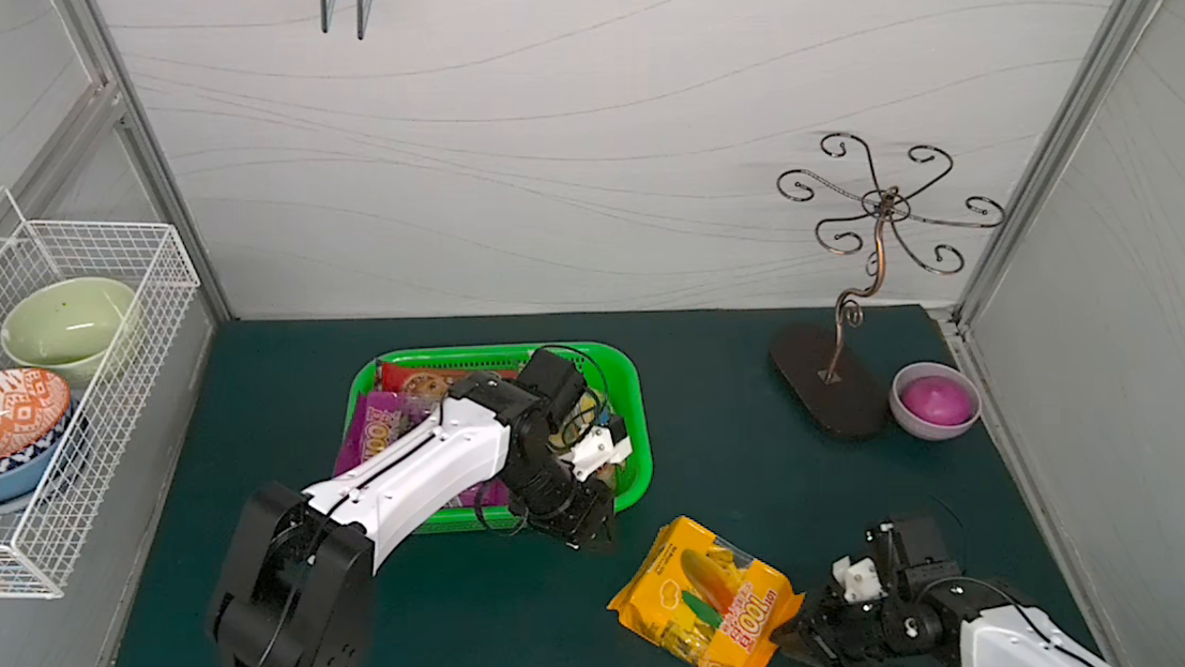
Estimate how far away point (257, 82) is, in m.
0.97
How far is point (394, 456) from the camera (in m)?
0.58
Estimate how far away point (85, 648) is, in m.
0.90
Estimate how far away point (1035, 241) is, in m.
1.12
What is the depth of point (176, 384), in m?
1.13
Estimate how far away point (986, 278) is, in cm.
119.0
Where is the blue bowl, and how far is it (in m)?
(12, 475), 0.581 m
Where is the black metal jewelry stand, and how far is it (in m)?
(848, 232), 0.861 m
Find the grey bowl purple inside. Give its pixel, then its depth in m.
(929, 400), 1.049 m
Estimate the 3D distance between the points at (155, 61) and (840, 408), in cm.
99.8
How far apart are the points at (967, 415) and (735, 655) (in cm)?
47.7
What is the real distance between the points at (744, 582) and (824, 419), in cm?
32.2
